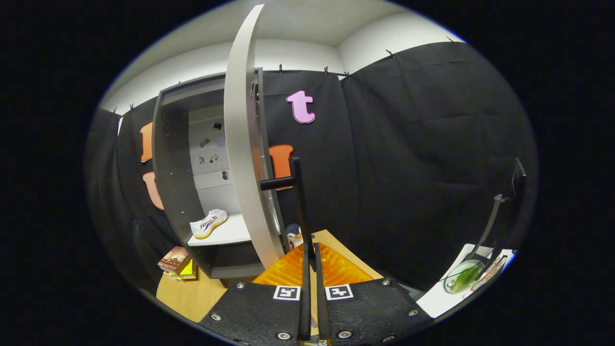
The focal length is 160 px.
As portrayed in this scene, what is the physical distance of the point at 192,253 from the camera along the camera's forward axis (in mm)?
367

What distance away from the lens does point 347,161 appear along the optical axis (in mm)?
1007

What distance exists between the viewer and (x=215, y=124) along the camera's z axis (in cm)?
59.9

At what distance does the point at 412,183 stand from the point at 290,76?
1.03 m

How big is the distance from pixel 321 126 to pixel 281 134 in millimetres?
251

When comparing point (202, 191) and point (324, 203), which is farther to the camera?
point (324, 203)

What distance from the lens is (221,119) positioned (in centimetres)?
60.8

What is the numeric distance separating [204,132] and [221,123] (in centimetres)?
9.6

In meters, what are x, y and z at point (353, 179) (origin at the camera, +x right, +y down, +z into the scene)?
(0.292, -0.002, 1.052)

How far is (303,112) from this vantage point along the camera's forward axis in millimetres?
872

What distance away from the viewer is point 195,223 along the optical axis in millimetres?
402

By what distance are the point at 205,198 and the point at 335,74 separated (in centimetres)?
119.8

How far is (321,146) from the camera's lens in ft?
3.08

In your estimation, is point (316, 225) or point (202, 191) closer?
point (202, 191)

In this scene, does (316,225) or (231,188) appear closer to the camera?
(231,188)

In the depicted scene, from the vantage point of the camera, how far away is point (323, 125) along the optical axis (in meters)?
0.92

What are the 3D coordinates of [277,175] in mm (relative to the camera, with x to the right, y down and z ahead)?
(-189, -24, 881)

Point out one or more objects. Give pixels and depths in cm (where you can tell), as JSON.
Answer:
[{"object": "cabinet", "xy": [169, 158]}, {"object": "small penguin toy", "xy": [293, 235], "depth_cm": 70.4}, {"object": "dark stand", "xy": [490, 223]}, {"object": "tabletop", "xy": [192, 295]}, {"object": "dark bar handle", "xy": [301, 203]}]
